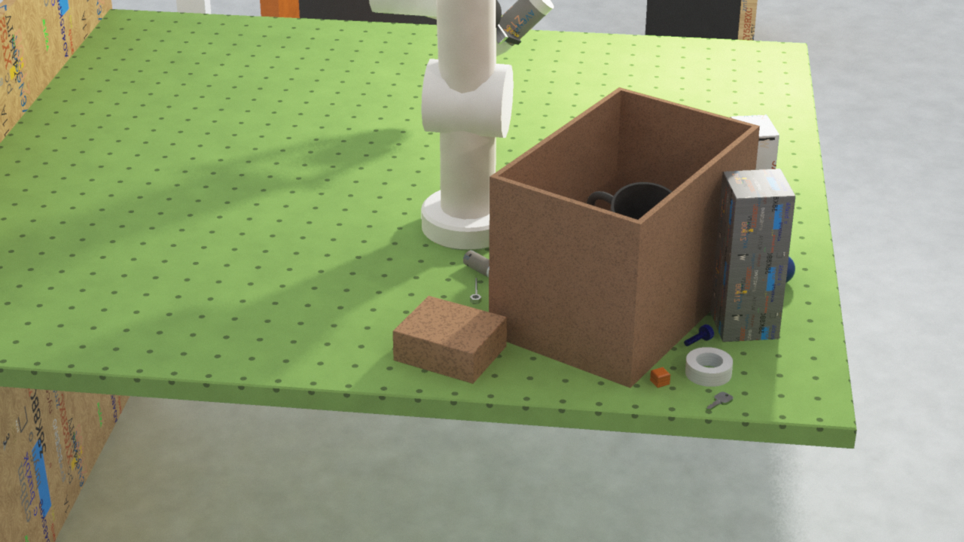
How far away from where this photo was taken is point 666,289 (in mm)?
1934

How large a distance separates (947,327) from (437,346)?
1784 millimetres

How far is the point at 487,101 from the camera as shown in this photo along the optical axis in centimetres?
209.9

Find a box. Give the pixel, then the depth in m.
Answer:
[449,339], 1.938 m

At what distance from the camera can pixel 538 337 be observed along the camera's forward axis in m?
1.978

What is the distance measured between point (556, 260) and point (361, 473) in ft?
3.844

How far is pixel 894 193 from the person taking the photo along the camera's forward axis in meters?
3.900

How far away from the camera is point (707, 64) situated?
107.32 inches

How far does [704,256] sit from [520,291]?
232 millimetres

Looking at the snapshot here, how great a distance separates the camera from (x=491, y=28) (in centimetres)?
206.9

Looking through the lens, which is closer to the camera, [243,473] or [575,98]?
[575,98]

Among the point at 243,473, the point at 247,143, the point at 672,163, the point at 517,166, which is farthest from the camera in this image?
the point at 243,473

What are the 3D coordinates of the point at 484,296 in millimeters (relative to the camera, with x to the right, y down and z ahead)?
(3, 32, 2102)

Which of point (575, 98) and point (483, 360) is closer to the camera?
point (483, 360)

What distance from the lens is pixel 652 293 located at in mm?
1901

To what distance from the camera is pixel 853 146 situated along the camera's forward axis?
13.480 feet

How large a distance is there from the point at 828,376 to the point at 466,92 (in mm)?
576

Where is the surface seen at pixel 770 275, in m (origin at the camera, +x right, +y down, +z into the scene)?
(0.344, 0.006, 1.970)
